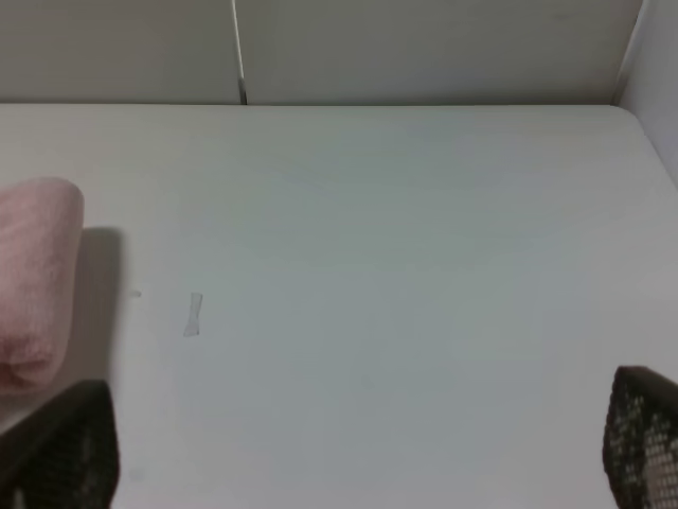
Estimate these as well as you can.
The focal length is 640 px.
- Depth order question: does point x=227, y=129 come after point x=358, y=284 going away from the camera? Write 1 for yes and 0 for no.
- 1
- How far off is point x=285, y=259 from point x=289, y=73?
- Roughly 22.8 centimeters
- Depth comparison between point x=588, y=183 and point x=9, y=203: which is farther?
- Point x=588, y=183
